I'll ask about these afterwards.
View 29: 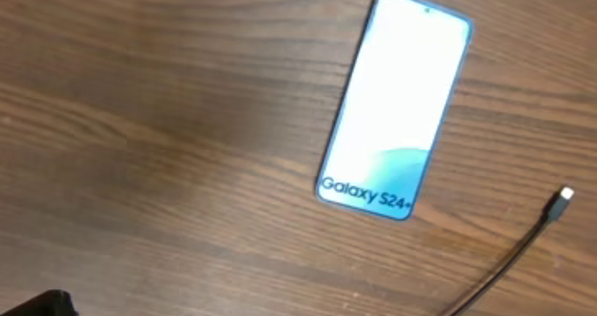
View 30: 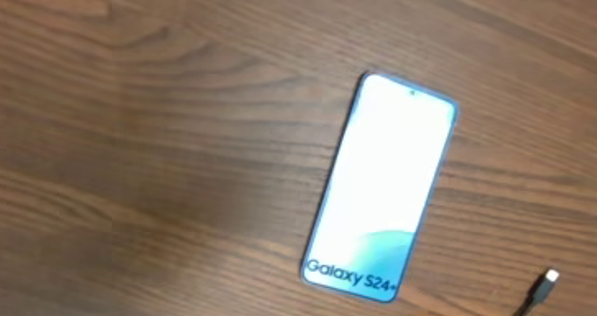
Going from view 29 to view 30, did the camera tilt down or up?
up
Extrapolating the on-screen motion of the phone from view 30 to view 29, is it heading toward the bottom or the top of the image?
the top
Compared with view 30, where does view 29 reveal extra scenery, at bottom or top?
bottom
